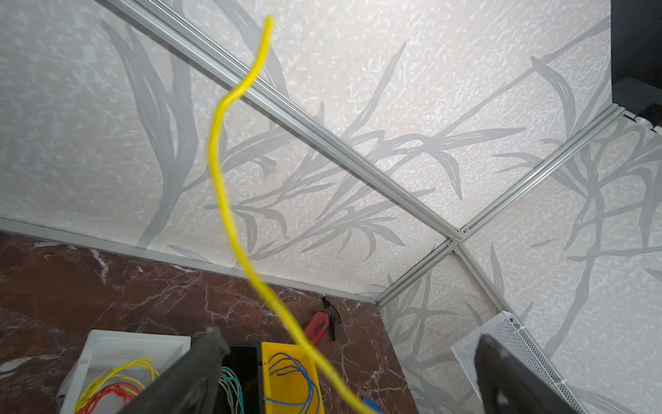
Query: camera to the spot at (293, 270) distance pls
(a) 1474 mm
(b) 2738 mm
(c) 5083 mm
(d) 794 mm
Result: (d) 794 mm
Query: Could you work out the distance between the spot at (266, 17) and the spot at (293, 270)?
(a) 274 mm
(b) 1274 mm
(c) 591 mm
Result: (c) 591 mm
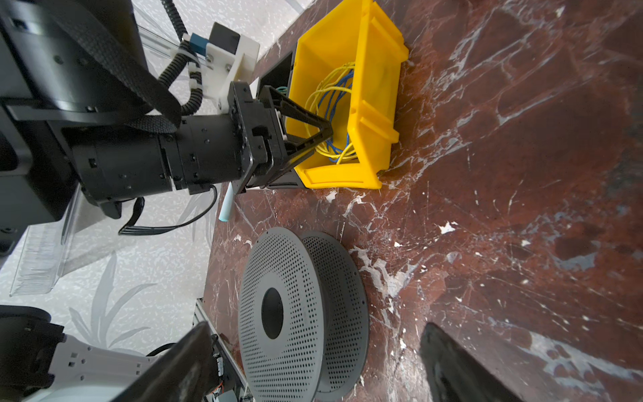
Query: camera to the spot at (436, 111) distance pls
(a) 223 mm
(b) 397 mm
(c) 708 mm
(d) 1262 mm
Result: (a) 223 mm
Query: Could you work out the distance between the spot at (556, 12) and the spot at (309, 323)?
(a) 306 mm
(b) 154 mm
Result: (a) 306 mm
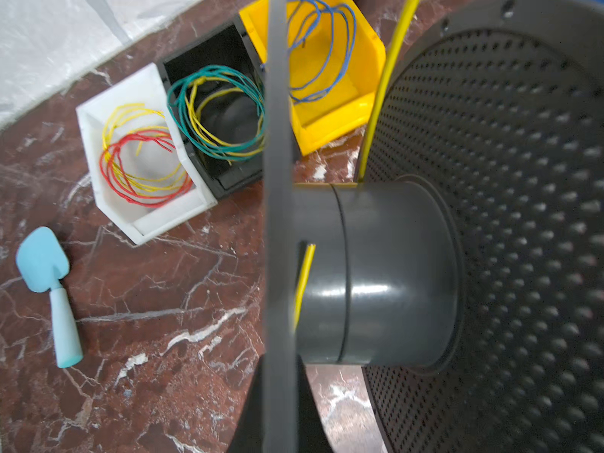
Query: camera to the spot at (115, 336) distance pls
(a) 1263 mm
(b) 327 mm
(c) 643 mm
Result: (b) 327 mm
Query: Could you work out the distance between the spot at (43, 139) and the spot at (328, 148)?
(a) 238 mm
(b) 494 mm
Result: (b) 494 mm
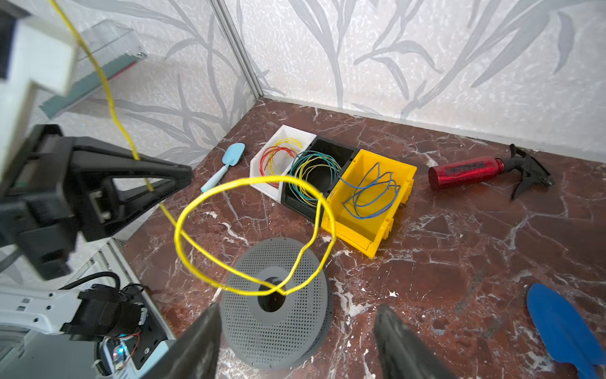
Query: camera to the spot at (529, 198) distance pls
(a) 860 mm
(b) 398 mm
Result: (b) 398 mm
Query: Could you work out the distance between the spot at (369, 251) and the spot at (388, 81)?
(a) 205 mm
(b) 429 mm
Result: (b) 429 mm
